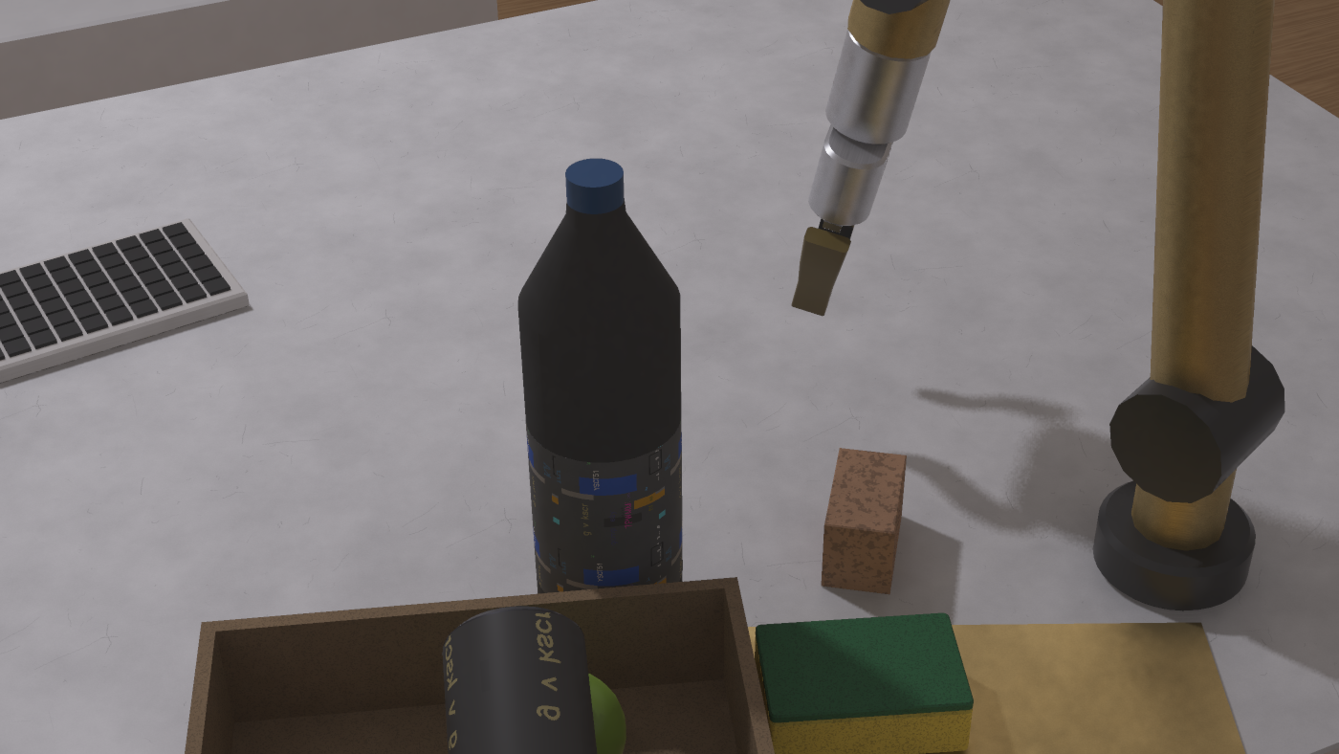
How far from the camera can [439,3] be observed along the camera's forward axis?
7.815ft

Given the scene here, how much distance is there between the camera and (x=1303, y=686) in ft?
3.596

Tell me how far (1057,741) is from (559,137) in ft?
2.562

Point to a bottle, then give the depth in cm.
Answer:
[603,396], 99.4 cm

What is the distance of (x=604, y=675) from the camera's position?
108.5 centimetres

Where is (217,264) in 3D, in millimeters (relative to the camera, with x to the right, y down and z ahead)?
(-351, -87, 1452)

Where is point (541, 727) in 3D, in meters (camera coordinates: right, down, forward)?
(-0.062, 0.170, 0.907)

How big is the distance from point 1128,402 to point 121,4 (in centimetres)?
154.8

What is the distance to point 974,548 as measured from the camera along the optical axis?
119.7 centimetres

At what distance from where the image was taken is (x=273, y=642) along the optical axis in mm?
1041

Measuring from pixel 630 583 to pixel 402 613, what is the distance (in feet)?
0.432

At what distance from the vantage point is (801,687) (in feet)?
3.417

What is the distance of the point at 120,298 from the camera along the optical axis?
1.416m

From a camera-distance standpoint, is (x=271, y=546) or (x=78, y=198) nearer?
(x=271, y=546)

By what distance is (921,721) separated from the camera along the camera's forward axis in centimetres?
103.6

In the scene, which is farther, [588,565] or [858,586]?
[858,586]

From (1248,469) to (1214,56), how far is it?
15.11 inches

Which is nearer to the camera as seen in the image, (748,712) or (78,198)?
(748,712)
